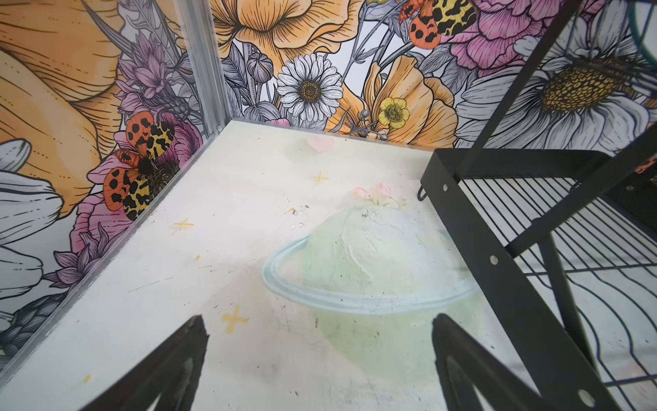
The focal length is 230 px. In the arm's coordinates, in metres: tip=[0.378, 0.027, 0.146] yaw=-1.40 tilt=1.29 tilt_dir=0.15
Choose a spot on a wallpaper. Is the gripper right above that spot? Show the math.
Wallpaper: pixel (101, 119)
Where the gripper would land: (307, 396)
Gap right in the image ≈ -0.256 m
Gap up in the image ≈ 0.228 m
Image right, in the arm's axes = (cos(yaw), sin(yaw)) = (cos(-1.40), sin(-1.40)) = (0.170, -0.985)
Image up, in the arm's axes = (-sin(yaw), cos(yaw)) = (0.985, 0.170)
Move = gap right · image right + gap up · image up = -0.256 · (0.170, -0.985) + 0.228 · (0.985, 0.170) = (0.181, 0.291) m
Goal = tip + move = (0.378, 0.027) + (0.181, 0.291) = (0.559, 0.318) m
Length of the move = √(0.181² + 0.291²) = 0.343 m
Lined up (within 0.02 m)? 0.343 ≥ 0.02, so no
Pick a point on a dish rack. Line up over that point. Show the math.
Dish rack: pixel (548, 217)
Where the gripper would land: (307, 396)
Gap right in the image ≈ 0.174 m
Gap up in the image ≈ 0.081 m
Image right, in the arm's axes = (cos(yaw), sin(yaw)) = (cos(-1.40), sin(-1.40)) = (0.170, -0.985)
Image up, in the arm's axes = (-sin(yaw), cos(yaw)) = (0.985, 0.170)
Move = gap right · image right + gap up · image up = 0.174 · (0.170, -0.985) + 0.081 · (0.985, 0.170) = (0.109, -0.158) m
Goal = tip + move = (0.378, 0.027) + (0.109, -0.158) = (0.487, -0.131) m
Length of the move = √(0.109² + (-0.158)²) = 0.192 m
Already lined up (within 0.02 m)? 0.192 ≥ 0.02, so no
